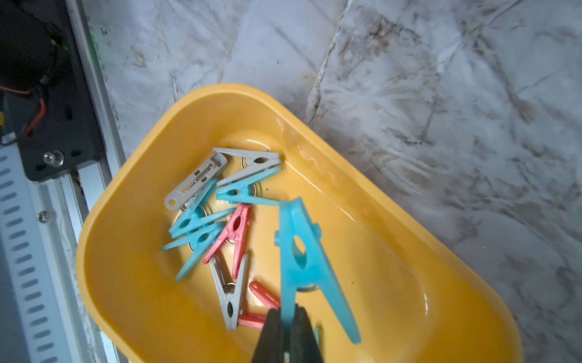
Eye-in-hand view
Question: Depth estimate for pixel (243,224), please. (in centimeters)
Answer: Approximately 18.4 cm

Question: Find the depth of pixel (74,319). (in centimeters)
Answer: Approximately 20.3 cm

Question: How much distance lies between pixel (243,224) and pixel (74,319), point to point? (in centimeters)
Answer: Approximately 17.8 cm

Question: I'd like the distance from the camera to pixel (472,34). (in centimeters)
Answer: Approximately 19.7 cm

